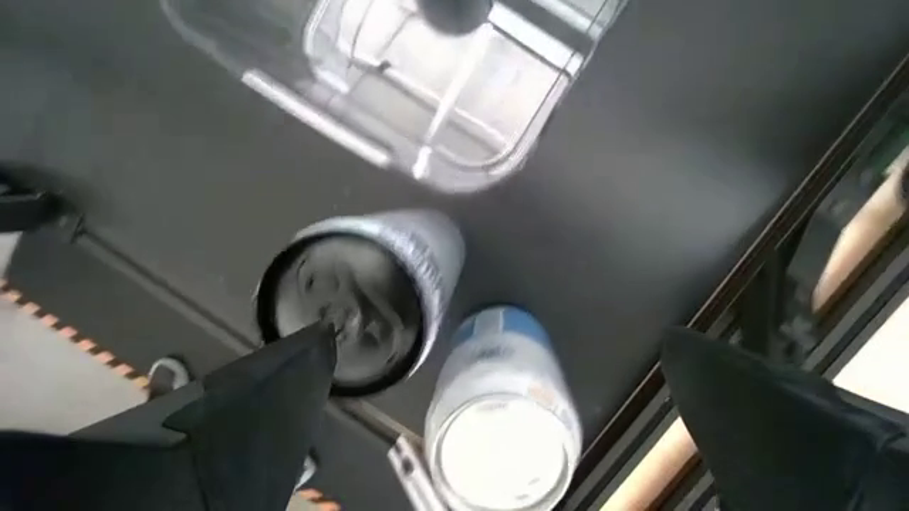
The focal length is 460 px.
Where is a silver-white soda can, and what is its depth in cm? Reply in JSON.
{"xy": [503, 423], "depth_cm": 18.0}
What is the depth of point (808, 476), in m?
0.068
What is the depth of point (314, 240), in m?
0.148
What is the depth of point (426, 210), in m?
0.296
